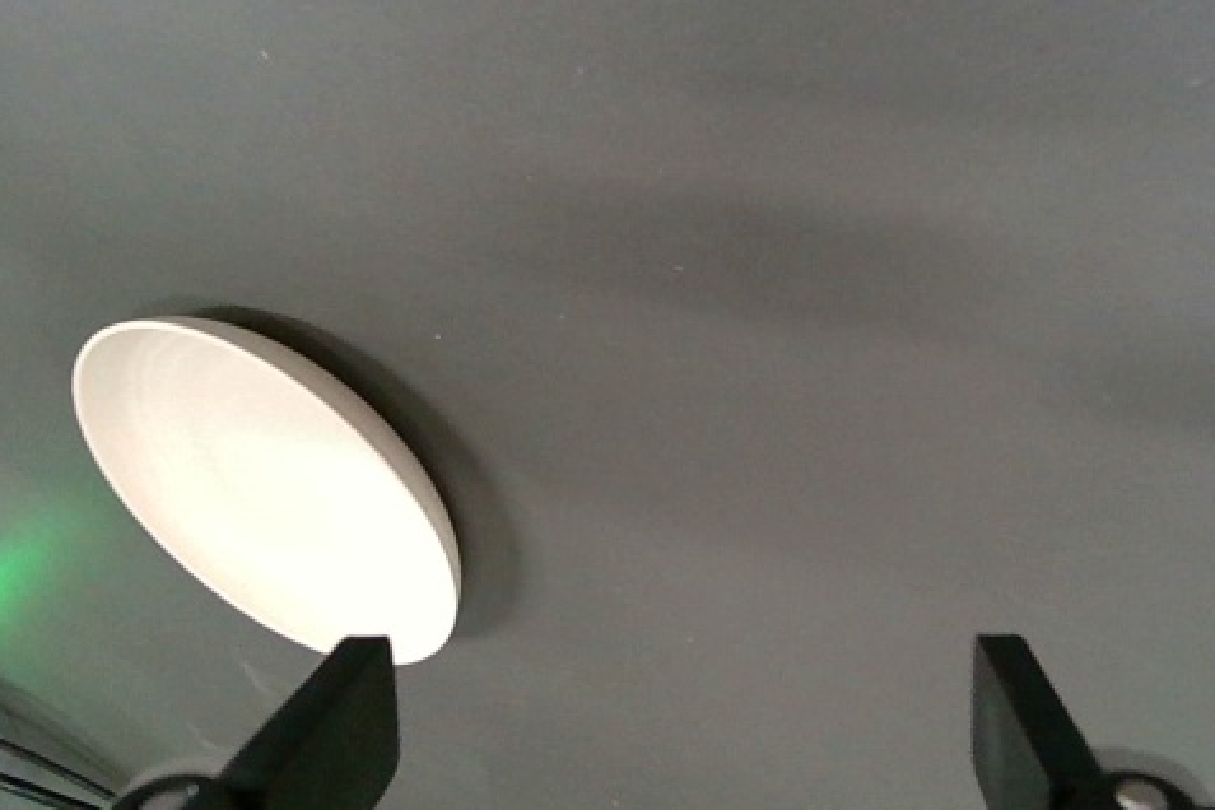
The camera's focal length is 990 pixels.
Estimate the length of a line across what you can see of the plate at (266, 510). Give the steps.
True size ≈ 19.1 cm
Opposite edges: (91, 338), (453, 628)
Size in pixels = √((453 - 91)² + (628 - 338)²) = 464 px
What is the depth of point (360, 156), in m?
0.323
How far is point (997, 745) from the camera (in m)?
0.134
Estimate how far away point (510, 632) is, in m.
0.459
